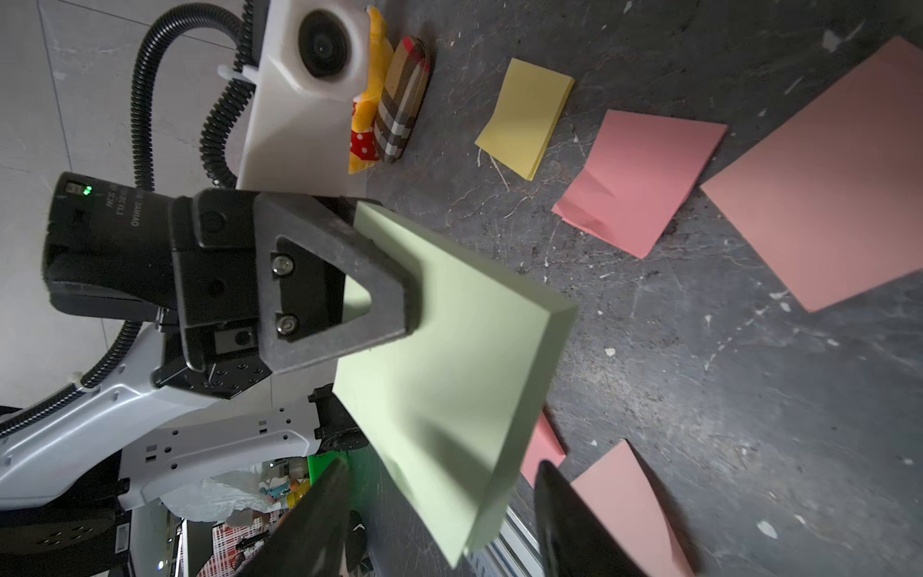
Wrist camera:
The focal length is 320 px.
(1) Teleop check — nudging the hand 0.02 m forward, would it still be short of the thin green page? Yes or no?
Solution: No
(2) How much should the hand move up or down, in its own frame, to line up with the thin green page? Give it in m.
Solution: Up: 0.023 m
(3) How far apart sideways are the gripper tips and the thin green page, and in what direction? Give it in m.
Solution: Left: 0.001 m
